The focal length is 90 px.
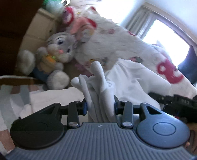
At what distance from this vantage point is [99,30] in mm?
587

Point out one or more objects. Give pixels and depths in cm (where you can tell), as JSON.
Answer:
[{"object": "grey bunny toy", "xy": [57, 49], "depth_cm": 44.8}, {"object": "bright window", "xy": [166, 40]}]

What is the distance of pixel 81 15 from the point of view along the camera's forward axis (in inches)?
23.91

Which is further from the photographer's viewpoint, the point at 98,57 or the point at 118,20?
the point at 118,20

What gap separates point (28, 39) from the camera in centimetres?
37.8

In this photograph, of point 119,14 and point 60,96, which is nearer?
point 60,96

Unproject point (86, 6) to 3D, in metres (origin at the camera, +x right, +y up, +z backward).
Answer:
(-0.120, 0.685, -0.680)

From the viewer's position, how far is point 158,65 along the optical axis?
0.48 meters

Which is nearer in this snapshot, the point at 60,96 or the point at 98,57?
the point at 60,96

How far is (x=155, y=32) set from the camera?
217.3 cm

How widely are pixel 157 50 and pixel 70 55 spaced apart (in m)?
0.59

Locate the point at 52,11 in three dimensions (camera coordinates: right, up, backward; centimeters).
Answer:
(-28.0, 39.2, -38.4)

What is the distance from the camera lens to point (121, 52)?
53.5 cm

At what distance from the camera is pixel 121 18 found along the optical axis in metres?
1.96

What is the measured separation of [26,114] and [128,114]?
23.3cm

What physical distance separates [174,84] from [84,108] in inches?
23.38

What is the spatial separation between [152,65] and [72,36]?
52.2cm

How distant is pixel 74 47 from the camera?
1.829 ft
